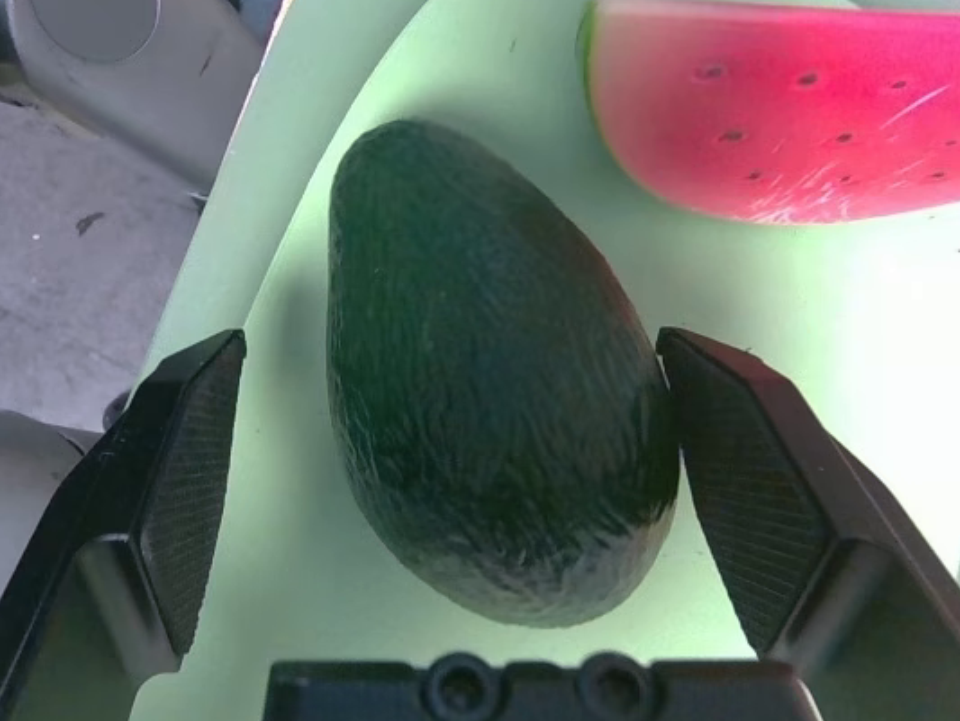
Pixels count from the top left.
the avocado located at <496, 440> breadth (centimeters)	5.4
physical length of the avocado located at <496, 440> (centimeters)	8.4
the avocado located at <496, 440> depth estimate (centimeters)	10.4
